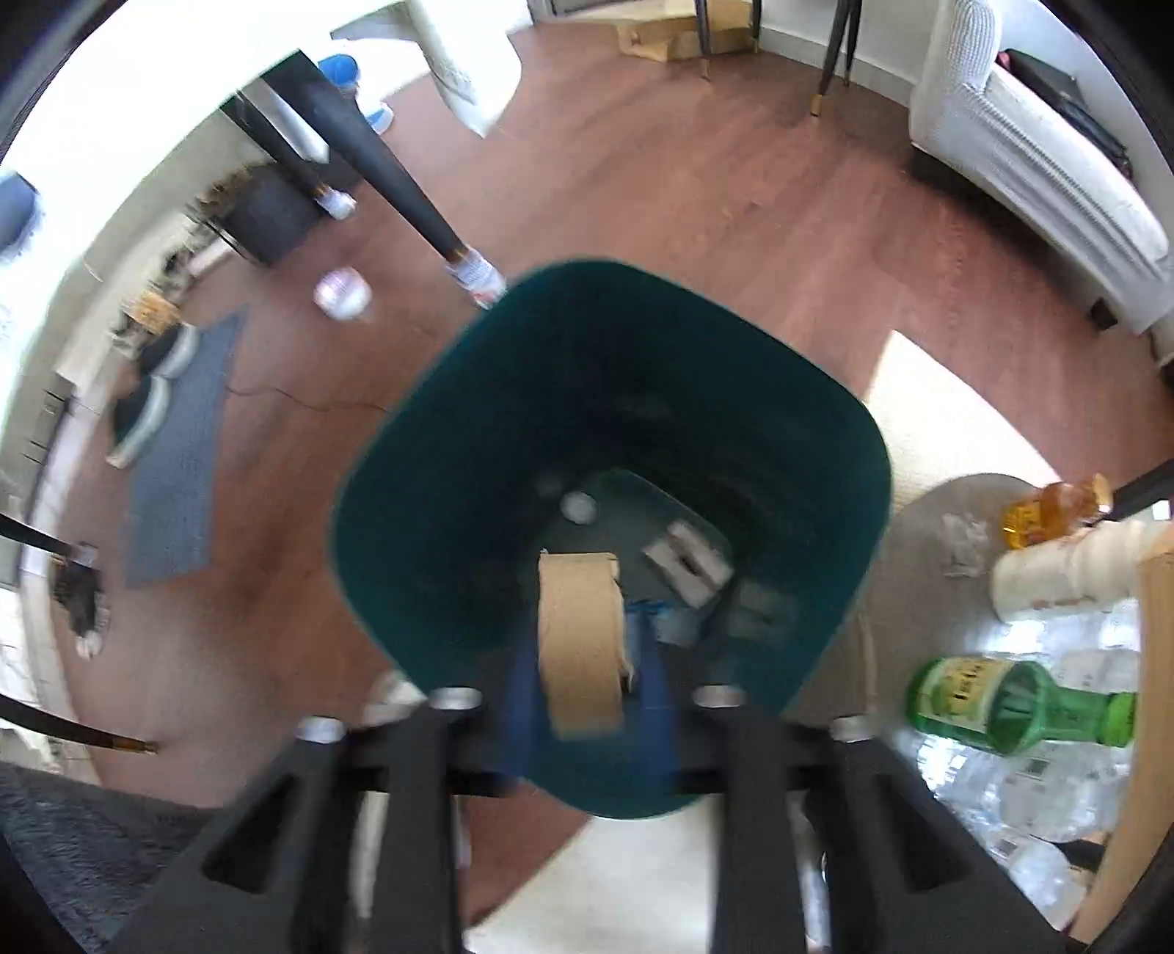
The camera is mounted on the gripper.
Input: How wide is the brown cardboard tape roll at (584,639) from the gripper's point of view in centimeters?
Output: 1.9 centimetres
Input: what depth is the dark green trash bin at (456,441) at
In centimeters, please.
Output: 25.5 centimetres
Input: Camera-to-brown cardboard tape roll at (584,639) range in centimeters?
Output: 9.3 centimetres
